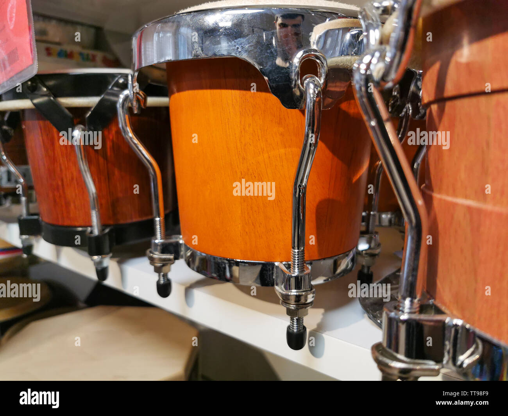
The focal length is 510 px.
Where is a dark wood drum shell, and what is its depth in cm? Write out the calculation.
Pixel: (103, 169)
Opposite edges: (33, 174), (172, 165)
Apparent span = √((172 - 33)² + (174 - 165)²) = 139 px
Actual span ≈ 14.9 cm
Depth = focal length × actual span / apparent span = 510 × 14.9 / 139 = 54.7 cm
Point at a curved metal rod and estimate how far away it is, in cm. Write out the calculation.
Pixel: (396, 179)
Opposite edges: (365, 55), (416, 311)
Apparent span = √((416 - 365)² + (311 - 55)²) = 261 px
Actual span ≈ 13.7 cm
Depth = focal length × actual span / apparent span = 510 × 13.7 / 261 = 26.8 cm
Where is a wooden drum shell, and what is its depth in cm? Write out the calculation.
Pixel: (260, 158)
Opposite edges: (169, 88), (356, 243)
Apparent span = √((356 - 169)² + (243 - 88)²) = 243 px
Actual span ≈ 18.0 cm
Depth = focal length × actual span / apparent span = 510 × 18.0 / 243 = 37.8 cm
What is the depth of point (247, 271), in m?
0.380
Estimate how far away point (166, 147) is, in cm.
58.0
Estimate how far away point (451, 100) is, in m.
0.265
